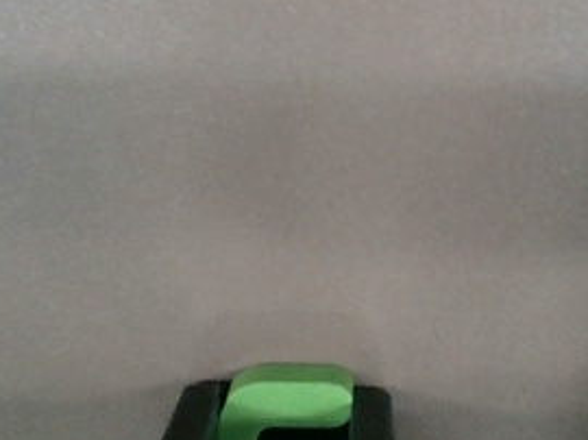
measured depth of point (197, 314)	0.157 m
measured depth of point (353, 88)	0.146 m
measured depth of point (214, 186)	0.152 m
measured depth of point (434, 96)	0.145 m
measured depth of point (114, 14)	0.146 m
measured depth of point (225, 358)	0.159 m
